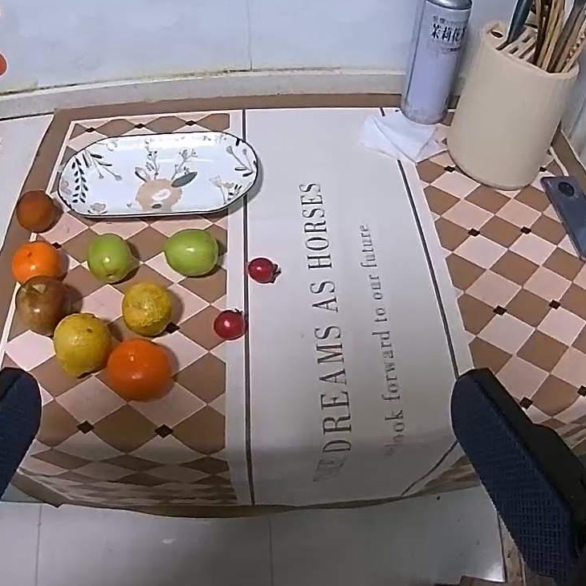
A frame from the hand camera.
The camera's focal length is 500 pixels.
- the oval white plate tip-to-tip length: 0.285m
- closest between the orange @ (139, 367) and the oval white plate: The orange
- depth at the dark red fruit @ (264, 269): 0.570m
